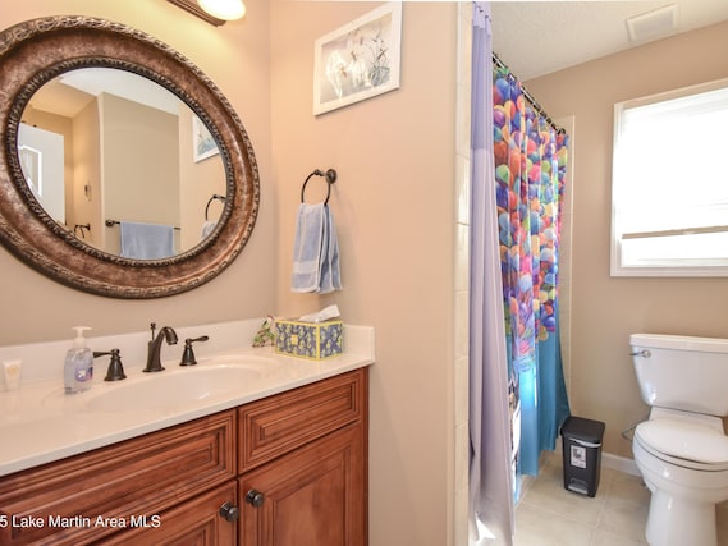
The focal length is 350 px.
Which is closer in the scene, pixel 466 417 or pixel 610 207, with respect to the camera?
pixel 466 417

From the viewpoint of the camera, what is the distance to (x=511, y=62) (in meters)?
2.23

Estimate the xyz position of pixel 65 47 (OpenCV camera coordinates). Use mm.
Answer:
(-885, -670, 1065)

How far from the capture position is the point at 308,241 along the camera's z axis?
4.35 ft

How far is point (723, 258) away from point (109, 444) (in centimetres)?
270

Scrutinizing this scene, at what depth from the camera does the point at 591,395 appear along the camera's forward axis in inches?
86.8

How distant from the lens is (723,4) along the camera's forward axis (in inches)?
67.4

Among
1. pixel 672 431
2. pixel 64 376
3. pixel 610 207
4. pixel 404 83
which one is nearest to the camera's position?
pixel 64 376

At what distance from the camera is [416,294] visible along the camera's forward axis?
3.83 feet

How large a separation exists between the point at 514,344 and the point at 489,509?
676 mm

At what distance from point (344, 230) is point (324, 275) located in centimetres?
19

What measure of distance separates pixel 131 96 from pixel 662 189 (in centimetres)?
264

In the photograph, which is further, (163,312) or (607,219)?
(607,219)

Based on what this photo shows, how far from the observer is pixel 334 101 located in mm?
1353

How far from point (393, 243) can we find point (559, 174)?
159 cm

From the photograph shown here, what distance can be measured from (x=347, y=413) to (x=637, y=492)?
186cm

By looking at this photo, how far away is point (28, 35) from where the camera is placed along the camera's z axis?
984 mm

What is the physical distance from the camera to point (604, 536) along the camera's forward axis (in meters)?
1.60

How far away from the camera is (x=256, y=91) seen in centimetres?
156

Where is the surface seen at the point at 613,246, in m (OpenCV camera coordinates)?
(1.53, -0.16, 2.11)

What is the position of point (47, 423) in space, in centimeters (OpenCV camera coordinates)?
(-63, 30, 72)

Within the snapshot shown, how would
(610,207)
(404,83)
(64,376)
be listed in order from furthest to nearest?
1. (610,207)
2. (404,83)
3. (64,376)

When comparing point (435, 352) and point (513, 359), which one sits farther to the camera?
point (513, 359)
